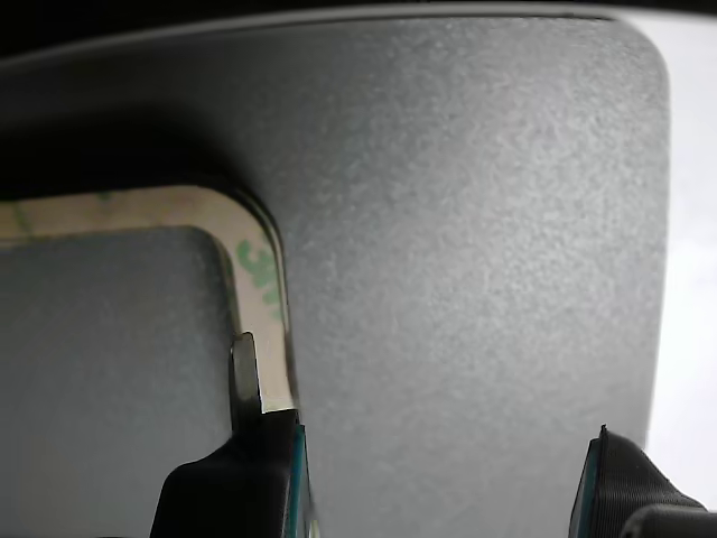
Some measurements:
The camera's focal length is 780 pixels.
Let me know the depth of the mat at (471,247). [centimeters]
~21.7 centimeters.
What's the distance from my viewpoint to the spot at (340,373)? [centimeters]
~23.2 centimeters.
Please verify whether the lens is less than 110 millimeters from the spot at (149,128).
Nope.
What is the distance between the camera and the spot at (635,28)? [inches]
~7.6 inches.
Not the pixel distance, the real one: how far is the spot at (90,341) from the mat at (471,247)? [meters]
~0.119 meters.
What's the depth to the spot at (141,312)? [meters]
~0.222 meters.
